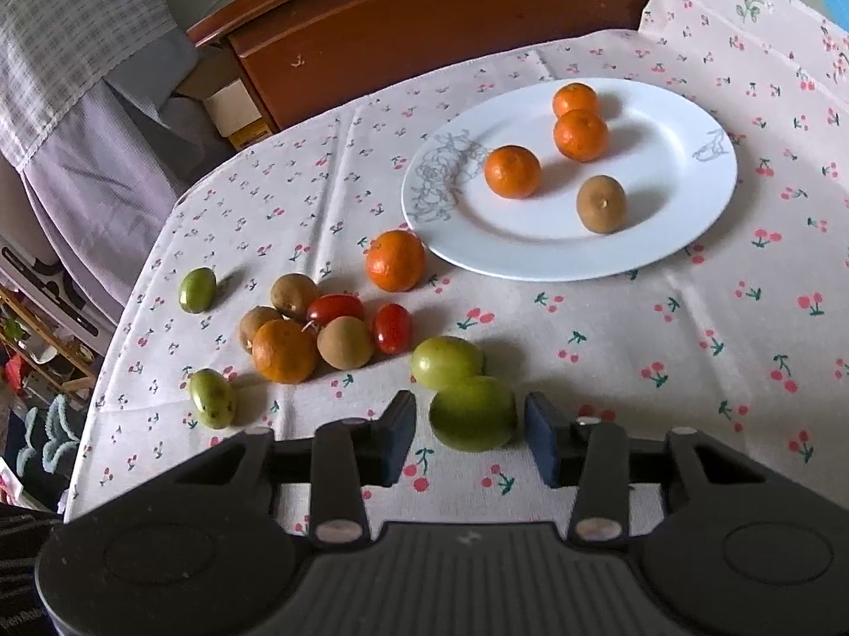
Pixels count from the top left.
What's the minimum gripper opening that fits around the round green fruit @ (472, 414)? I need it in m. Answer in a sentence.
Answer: Measured across, the round green fruit @ (472, 414) comes to 0.028 metres.
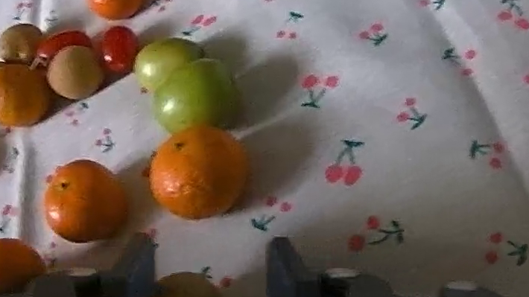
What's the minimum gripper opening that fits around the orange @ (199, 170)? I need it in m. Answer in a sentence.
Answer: Measured across, the orange @ (199, 170) comes to 0.034 metres.
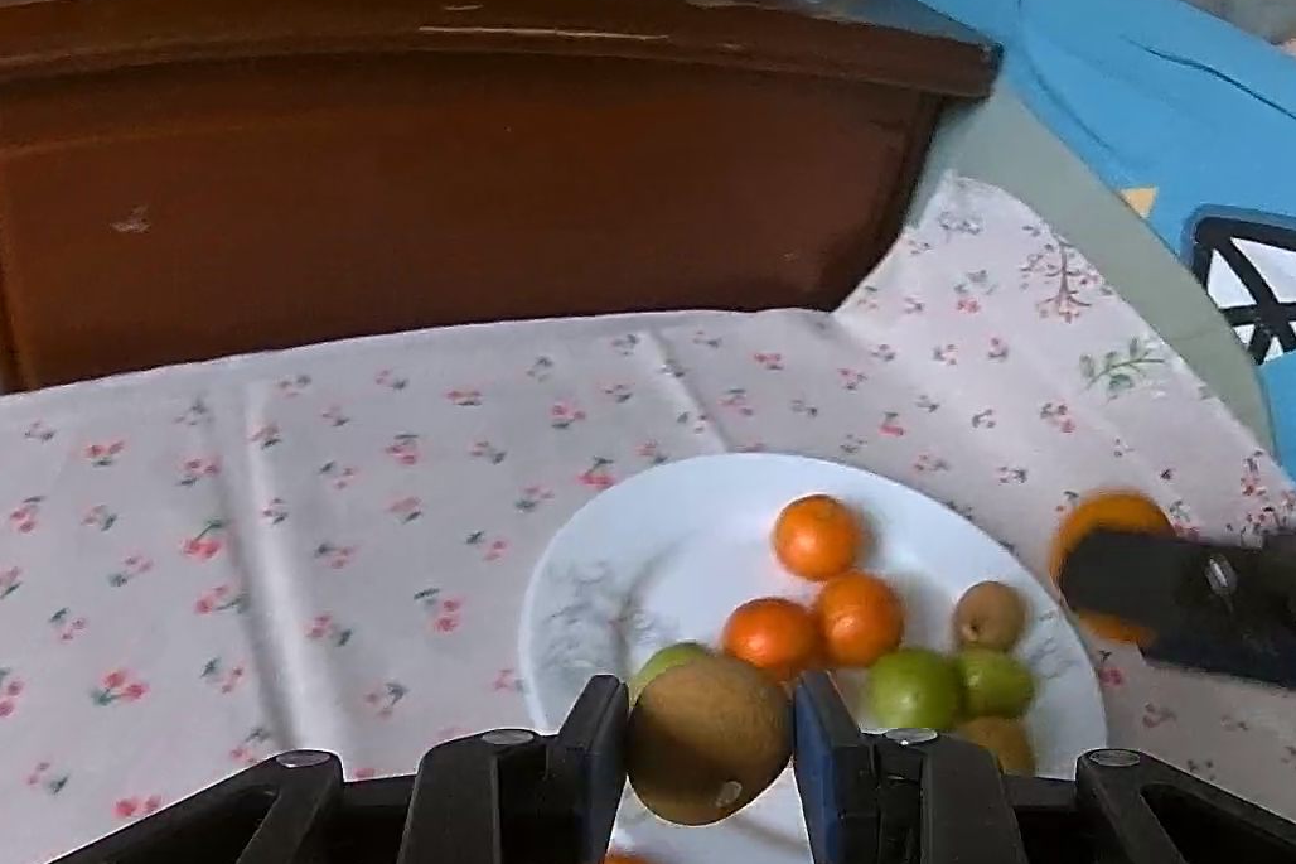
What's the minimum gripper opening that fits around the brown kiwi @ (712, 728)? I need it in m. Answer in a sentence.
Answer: Measured across, the brown kiwi @ (712, 728) comes to 0.027 metres.
